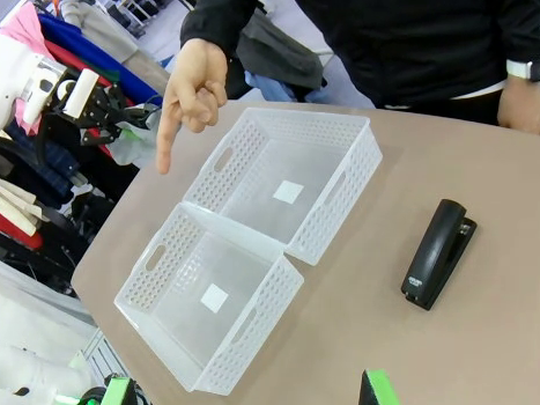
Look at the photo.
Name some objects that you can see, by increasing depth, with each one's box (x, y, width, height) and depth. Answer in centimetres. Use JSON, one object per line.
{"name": "black stapler", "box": [401, 199, 75, 111], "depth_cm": 41.1}
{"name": "white plastic basket", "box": [184, 109, 198, 156], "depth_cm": 67.6}
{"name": "white plastic basket", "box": [114, 204, 189, 191], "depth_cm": 68.4}
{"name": "blue cloth", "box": [38, 13, 124, 93], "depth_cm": 163.7}
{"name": "blue cloth", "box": [3, 122, 77, 74], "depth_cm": 186.8}
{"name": "blue cloth", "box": [245, 71, 81, 32], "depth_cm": 210.1}

